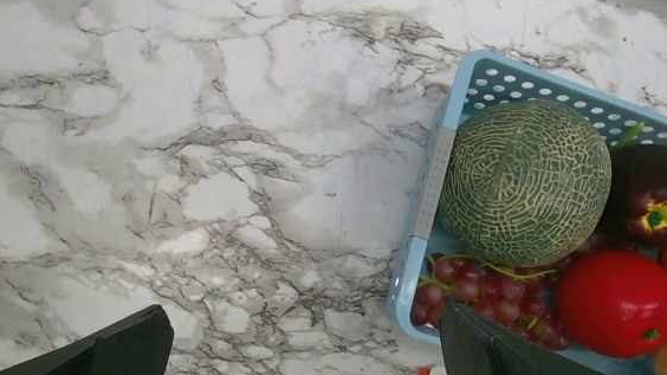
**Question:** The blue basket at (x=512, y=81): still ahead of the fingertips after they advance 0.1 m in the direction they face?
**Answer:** yep

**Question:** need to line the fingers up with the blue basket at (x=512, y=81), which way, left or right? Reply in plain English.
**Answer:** The answer is right.

